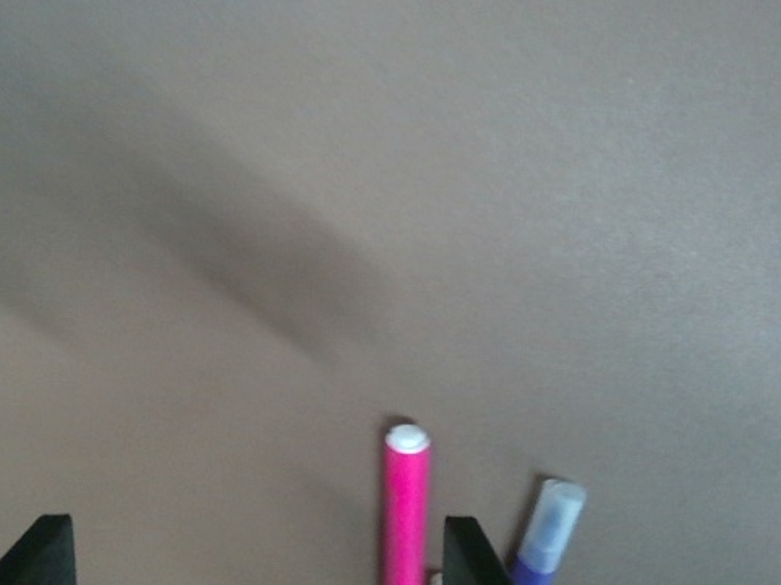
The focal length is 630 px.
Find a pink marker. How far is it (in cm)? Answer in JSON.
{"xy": [407, 556], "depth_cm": 25.5}
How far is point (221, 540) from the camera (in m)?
0.275
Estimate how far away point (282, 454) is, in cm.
25.7
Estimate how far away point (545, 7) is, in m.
0.191
